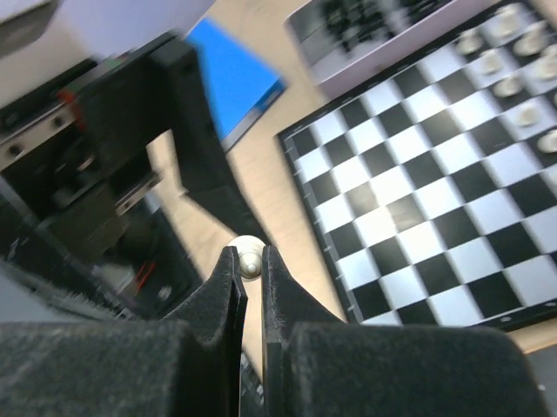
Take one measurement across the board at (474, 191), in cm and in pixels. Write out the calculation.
Physical size: about 27.9 cm
Opposite edges: (421, 49), (525, 324)
Size in the image = sqrt((525 - 421)^2 + (324 - 49)^2) = 294 px
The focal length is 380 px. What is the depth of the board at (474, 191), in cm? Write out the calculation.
Depth = focal length * physical size / size in the image = 380 * 27.9 / 294 = 36.1 cm
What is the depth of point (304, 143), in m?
0.434
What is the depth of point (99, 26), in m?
0.561
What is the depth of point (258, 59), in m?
0.499
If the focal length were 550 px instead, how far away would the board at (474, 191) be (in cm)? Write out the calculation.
Depth = focal length * physical size / size in the image = 550 * 27.9 / 294 = 52.2 cm
